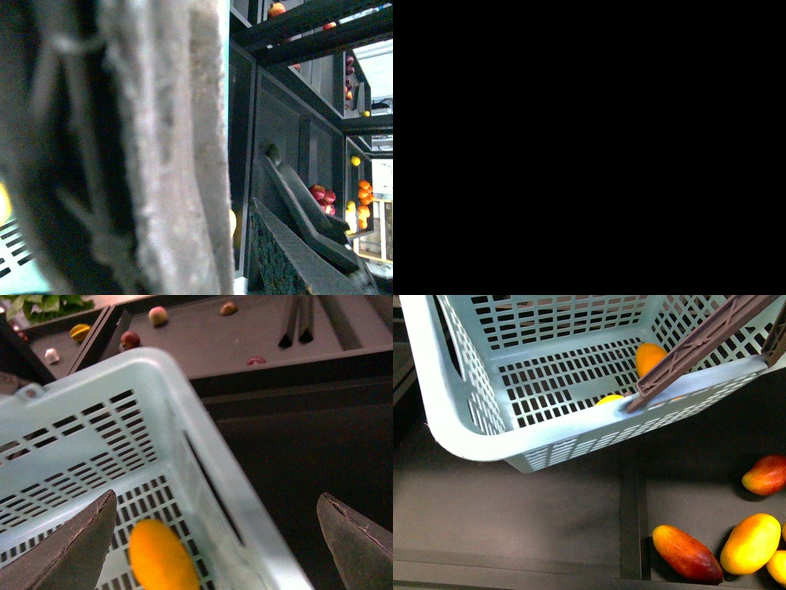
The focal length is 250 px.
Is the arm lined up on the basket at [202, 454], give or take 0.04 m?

yes

